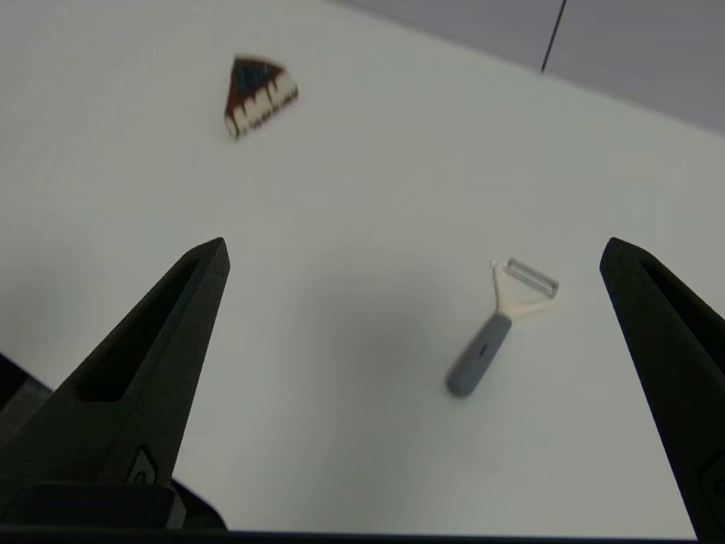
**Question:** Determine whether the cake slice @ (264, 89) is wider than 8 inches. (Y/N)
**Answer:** N.

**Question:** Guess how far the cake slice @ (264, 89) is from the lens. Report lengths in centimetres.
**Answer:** 56.3

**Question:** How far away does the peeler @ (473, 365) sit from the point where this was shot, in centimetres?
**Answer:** 43.2

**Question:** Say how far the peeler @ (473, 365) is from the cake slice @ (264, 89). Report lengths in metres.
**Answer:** 0.387

